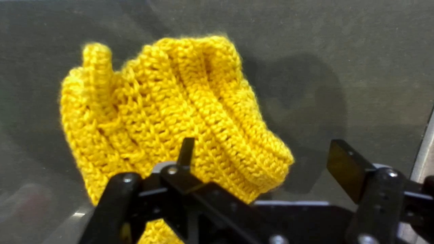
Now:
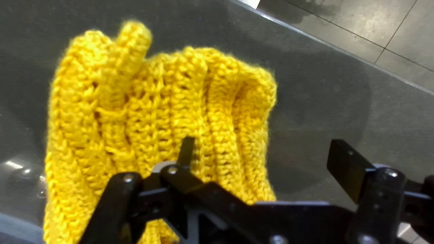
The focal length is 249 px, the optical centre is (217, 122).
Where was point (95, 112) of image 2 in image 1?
[98, 129]
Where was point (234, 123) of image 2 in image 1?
[216, 95]
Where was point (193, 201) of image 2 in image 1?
on the gripper
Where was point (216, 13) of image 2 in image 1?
[163, 10]
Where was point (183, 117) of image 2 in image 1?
[168, 105]
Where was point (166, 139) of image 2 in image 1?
[164, 130]
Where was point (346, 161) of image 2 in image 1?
on the gripper
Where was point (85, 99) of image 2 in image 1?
[87, 122]
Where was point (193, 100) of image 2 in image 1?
[170, 88]
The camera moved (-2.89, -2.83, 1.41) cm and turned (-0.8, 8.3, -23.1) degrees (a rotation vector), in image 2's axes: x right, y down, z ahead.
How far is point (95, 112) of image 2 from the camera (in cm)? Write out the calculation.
In image 1: (98, 129)
Lens distortion: small
Without the rotation = (98, 129) rotated by (0.8, -8.3, 23.1) degrees = (59, 67)
Disparity in y = 67 - 112 = -45 px
Pixels from centre = 67 - 122 = -55 px
Depth = (focal length × move down - pixels from centre × move ahead) / disparity = (249 × (-2.83) - (-55) × 1.41) / (-45) = (-704.67 - (-77.55)) / (-45) = -627.12 / (-45) = 13.9 cm
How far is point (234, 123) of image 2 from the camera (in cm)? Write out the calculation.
In image 1: (216, 95)
Lens distortion: small
Without the rotation = (216, 95) rotated by (0.8, -8.3, 23.1) degrees = (192, 86)
Disparity in x = 192 - 234 = -42 px
Pixels from centre = 192 - 217 = -25 px
Depth = (focal length × move right - pixels from centre × move ahead) / disparity = (249 × (-2.89) - (-25) × 1.41) / (-42) = (-719.61 - (-35.25)) / (-42) = -684.36 / (-42) = 16.3 cm
